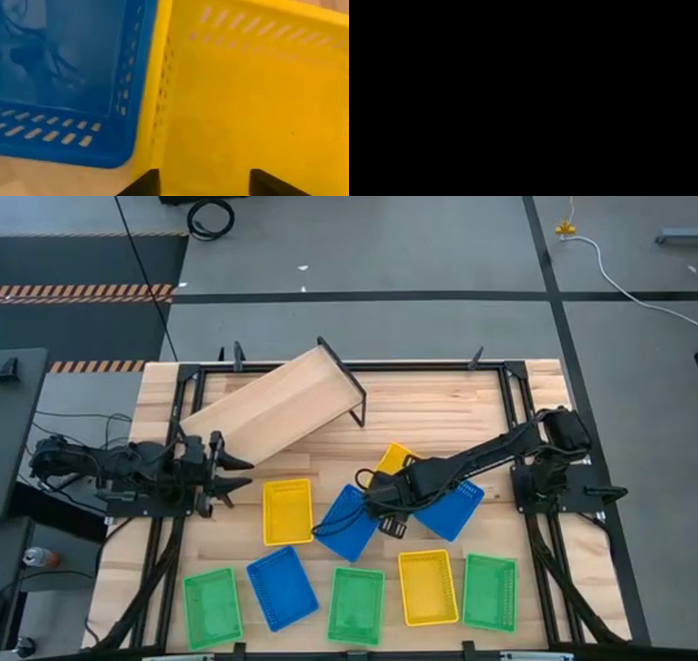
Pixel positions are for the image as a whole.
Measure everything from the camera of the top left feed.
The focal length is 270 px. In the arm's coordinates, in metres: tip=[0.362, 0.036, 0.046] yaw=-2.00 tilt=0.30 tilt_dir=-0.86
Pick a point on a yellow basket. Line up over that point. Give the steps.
Yellow basket: at (277, 139)
Going straight down, the gripper lands at: (189, 156)
Offset right in the image ≈ 0.057 m
Offset up in the image ≈ 0.010 m
Image right, in the arm's axes = (cos(yaw), sin(yaw)) = (cos(-2.00), sin(-2.00)) = (-0.416, -0.909)
Image up, in the arm's axes = (-sin(yaw), cos(yaw)) = (0.909, -0.416)
Move = offset right · image right + offset up · image up = 0.057 · (-0.416, -0.909) + 0.010 · (0.909, -0.416) = (-0.015, -0.056) m
Goal = tip + move = (0.362, 0.036) + (-0.015, -0.056) = (0.347, -0.020) m
Length of the move = √((-0.015)² + (-0.056)²) = 0.058 m
Lined up before moving (within 0.02 m)? 0.058 ≥ 0.02, so no
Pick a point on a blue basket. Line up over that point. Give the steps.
Blue basket: at (27, 64)
Going straight down, the gripper lands at: (189, 156)
Offset right in the image ≈ -0.088 m
Offset up in the image ≈ 0.052 m
Image right, in the arm's axes = (cos(yaw), sin(yaw)) = (cos(-2.00), sin(-2.00)) = (-0.416, -0.909)
Image up, in the arm's axes = (-sin(yaw), cos(yaw)) = (0.909, -0.416)
Move = offset right · image right + offset up · image up = -0.088 · (-0.416, -0.909) + 0.052 · (0.909, -0.416) = (0.084, 0.058) m
Goal = tip + move = (0.362, 0.036) + (0.084, 0.058) = (0.446, 0.094) m
Length of the move = √(0.084² + 0.058²) = 0.102 m
Lined up before moving (within 0.02 m)? 0.102 ≥ 0.02, so no
